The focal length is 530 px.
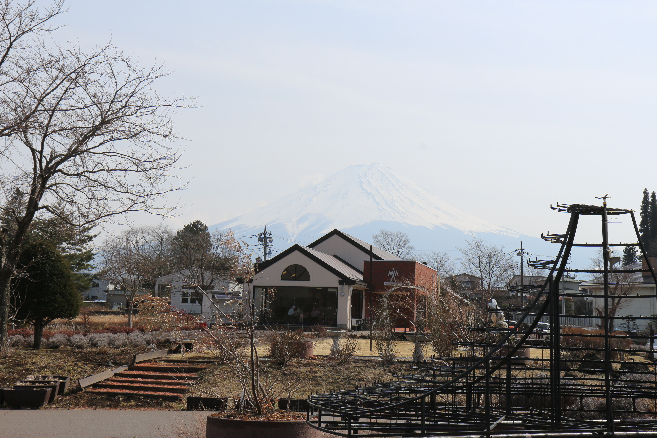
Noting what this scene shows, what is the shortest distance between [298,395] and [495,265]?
48.4 meters

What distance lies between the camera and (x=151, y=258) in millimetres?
63625

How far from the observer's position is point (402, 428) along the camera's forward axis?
4.68 m

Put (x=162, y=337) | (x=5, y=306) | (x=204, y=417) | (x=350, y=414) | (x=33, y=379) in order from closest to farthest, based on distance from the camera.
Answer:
(x=350, y=414) → (x=204, y=417) → (x=33, y=379) → (x=5, y=306) → (x=162, y=337)

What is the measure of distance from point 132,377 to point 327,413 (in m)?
11.8

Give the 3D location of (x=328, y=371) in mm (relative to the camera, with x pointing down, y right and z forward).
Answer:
(4289, -9, 14883)

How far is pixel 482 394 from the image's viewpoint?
6.71 metres

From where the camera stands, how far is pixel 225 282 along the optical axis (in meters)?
49.9

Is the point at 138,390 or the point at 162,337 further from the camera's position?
the point at 162,337

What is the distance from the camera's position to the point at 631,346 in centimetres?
2219

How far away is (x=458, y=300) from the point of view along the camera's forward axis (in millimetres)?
15133

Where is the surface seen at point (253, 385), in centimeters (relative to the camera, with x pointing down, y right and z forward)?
(219, -98, 699)

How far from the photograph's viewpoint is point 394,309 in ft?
66.5

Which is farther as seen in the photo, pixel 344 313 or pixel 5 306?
pixel 344 313

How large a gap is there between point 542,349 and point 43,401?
35.9 feet

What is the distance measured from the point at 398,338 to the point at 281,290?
1235cm

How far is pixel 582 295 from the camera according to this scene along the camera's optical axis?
554 cm

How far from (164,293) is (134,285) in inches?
433

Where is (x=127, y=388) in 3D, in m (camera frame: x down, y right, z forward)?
(4.48, -5.31, 14.03)

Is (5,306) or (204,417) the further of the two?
(5,306)

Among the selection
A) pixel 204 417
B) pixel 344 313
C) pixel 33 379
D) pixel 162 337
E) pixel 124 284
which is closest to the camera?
pixel 204 417

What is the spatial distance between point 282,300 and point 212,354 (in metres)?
20.7

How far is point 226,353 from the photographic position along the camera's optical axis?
7977mm
